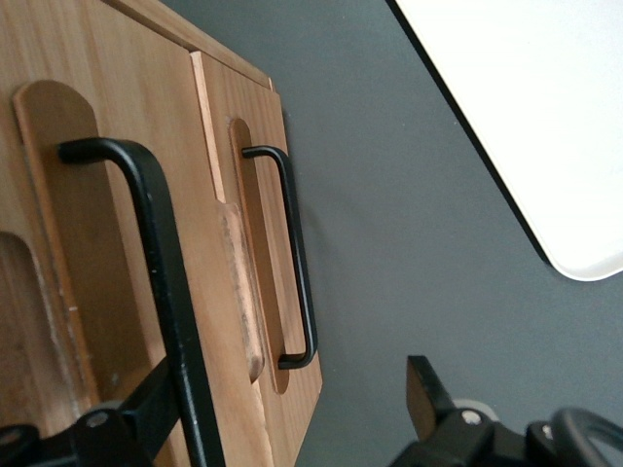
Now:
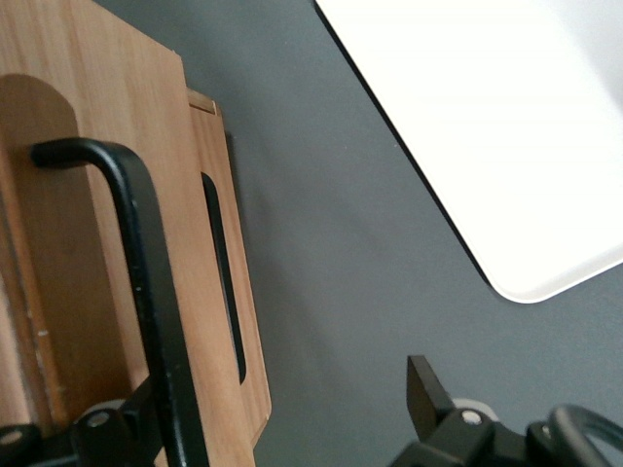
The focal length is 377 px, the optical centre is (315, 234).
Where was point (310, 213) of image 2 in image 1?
[364, 191]
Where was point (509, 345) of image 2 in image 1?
[564, 323]
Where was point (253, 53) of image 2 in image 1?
[310, 28]
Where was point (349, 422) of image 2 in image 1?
[399, 397]
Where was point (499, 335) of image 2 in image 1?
[555, 312]
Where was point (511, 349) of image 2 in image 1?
[566, 327]
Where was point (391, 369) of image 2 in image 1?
[443, 345]
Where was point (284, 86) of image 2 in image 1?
[341, 62]
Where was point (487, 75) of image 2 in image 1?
[554, 48]
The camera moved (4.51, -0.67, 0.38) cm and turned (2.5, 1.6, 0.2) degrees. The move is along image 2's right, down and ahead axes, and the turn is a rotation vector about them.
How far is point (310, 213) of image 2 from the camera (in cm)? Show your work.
In image 1: (364, 191)
Lens distortion: small
Corrected for the turn = (364, 191) rotated by (-2.5, -1.6, -0.2) degrees = (353, 208)
Shift in x = 353 - 310 = 43 px
Pixels from centre = 353 - 315 = 38 px
Depth = (focal length × move right - pixels from centre × move ahead) / shift = (377 × 4.51 - 38 × 0.38) / 43 = (1700.27 - 14.44) / 43 = 1685.83 / 43 = 39.2 cm
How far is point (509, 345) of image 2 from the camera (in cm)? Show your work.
In image 1: (564, 323)
Lens distortion: small
Corrected for the turn = (564, 323) rotated by (-2.5, -1.6, -0.2) degrees = (552, 338)
Shift in x = 552 - 509 = 43 px
Pixels from centre = 552 - 315 = 237 px
Depth = (focal length × move right - pixels from centre × move ahead) / shift = (377 × 4.51 - 237 × 0.38) / 43 = (1700.27 - 90.06) / 43 = 1610.21 / 43 = 37.4 cm
